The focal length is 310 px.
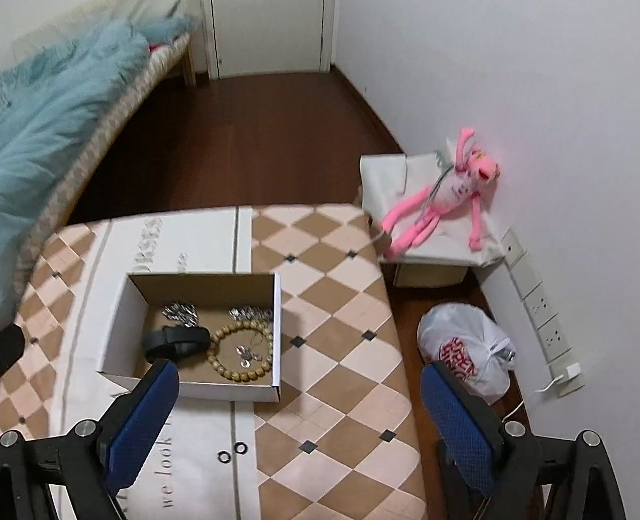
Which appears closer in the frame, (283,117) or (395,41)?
(395,41)

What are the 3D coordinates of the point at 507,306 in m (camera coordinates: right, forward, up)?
(0.521, 0.741, -0.119)

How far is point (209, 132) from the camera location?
1.475 m

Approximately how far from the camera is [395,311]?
88.1cm

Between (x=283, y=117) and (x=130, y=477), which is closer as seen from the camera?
(x=130, y=477)

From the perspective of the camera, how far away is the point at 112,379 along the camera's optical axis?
0.793 ft

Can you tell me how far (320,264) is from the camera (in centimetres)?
41.7

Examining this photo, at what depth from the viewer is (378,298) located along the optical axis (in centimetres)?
38.8

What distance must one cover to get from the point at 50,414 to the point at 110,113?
2.898 ft

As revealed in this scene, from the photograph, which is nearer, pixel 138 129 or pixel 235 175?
pixel 235 175

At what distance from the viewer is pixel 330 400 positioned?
1.003ft

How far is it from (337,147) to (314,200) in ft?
1.362

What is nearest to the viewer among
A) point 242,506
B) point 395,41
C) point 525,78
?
point 242,506

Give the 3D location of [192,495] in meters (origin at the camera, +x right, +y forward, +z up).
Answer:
(-0.124, 0.225, -0.235)

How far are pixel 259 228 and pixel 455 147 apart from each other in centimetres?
74.6

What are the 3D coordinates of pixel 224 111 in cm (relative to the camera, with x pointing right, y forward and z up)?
(-54.9, 162.9, 88.6)

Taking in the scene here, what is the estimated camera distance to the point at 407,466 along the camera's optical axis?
262 mm

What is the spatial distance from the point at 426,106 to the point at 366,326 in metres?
0.993

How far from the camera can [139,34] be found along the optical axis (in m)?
1.022

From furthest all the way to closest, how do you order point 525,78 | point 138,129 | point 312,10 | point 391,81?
1. point 312,10
2. point 138,129
3. point 391,81
4. point 525,78

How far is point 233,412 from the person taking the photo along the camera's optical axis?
0.288m

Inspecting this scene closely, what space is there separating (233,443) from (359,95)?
1.903 meters

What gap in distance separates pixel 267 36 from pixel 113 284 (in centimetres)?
222.9
